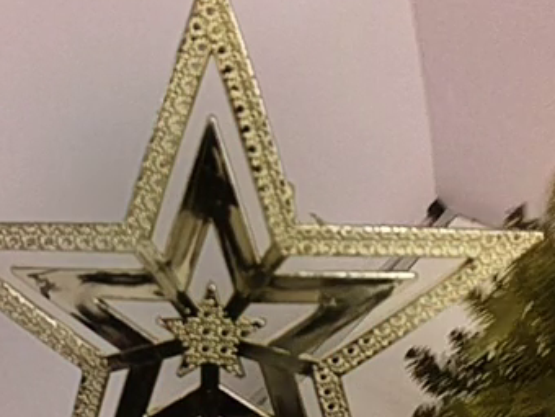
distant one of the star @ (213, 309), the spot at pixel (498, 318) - the spot at pixel (498, 318)
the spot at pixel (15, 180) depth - 43 centimetres
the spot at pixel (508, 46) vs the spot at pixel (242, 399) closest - the spot at pixel (242, 399)
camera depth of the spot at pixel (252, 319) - 11 centimetres
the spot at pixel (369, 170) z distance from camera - 78 centimetres
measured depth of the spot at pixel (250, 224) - 10 centimetres
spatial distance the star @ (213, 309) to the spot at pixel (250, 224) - 2 centimetres
